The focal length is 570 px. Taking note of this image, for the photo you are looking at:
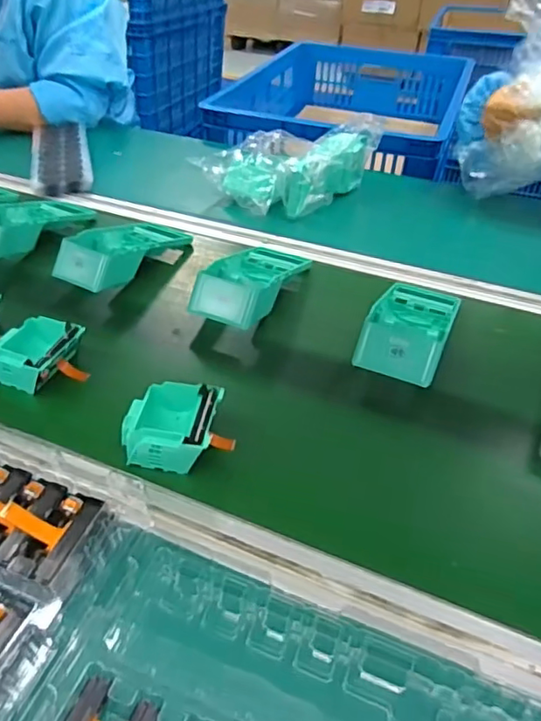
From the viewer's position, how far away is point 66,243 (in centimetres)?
68.2

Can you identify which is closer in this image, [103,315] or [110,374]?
[110,374]

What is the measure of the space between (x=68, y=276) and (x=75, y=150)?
427mm

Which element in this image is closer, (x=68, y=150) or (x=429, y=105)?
(x=68, y=150)

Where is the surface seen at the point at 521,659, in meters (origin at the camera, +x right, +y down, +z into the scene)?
(0.164, 0.196, 0.385)

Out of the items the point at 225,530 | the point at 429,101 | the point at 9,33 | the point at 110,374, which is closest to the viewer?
the point at 225,530

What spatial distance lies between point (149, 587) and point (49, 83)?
1.06m

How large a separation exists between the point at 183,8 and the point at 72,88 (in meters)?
1.25

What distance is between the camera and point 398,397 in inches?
23.44

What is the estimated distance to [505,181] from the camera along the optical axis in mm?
914

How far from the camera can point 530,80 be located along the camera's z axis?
2.683ft

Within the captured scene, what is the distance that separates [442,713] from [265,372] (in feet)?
1.11

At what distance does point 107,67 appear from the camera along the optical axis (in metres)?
1.11

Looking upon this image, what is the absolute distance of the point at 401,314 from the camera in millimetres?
657

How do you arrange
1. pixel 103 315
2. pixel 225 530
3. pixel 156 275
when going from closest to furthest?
pixel 225 530
pixel 103 315
pixel 156 275

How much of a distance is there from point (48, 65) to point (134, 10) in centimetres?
94.0

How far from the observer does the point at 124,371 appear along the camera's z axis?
0.60 metres

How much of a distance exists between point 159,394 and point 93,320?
0.20 m

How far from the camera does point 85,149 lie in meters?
1.02

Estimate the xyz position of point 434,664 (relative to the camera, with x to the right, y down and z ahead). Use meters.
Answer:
(0.099, 0.184, 0.353)

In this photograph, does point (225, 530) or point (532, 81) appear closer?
point (225, 530)

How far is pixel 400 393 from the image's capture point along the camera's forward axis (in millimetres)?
598

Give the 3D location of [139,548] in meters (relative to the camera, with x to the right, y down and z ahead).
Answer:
(-0.094, 0.135, 0.409)
